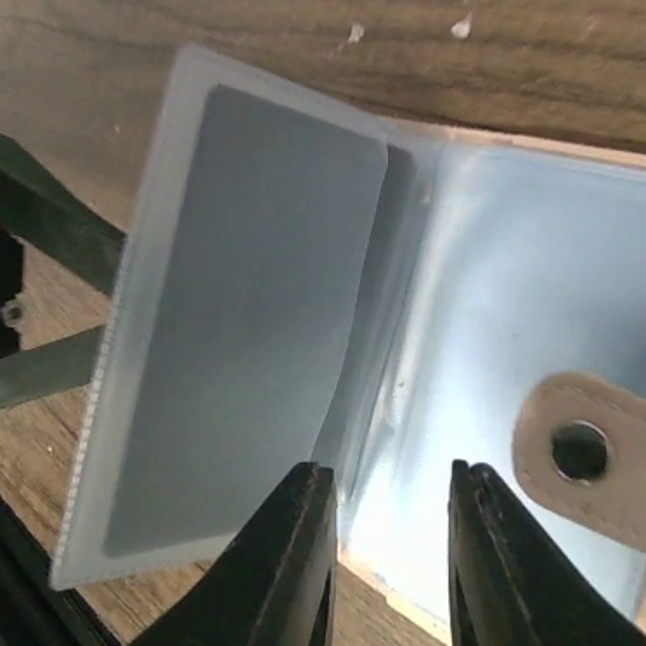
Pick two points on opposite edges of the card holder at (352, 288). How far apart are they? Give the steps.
True size ≈ 10.3 cm
Opposite edges: (395, 604), (498, 135)
Size in the image = √((498 − 395)² + (604 − 135)²) = 480 px
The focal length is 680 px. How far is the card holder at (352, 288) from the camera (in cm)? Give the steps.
Distance = focal length × true size ÷ size in the image = 680 × 10.3 ÷ 480 = 14.6 cm
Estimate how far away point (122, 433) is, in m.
0.11
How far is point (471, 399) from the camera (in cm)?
13.6
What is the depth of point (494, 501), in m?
0.08
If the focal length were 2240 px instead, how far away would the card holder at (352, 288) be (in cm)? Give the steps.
Distance = focal length × true size ÷ size in the image = 2240 × 10.3 ÷ 480 = 48.1 cm
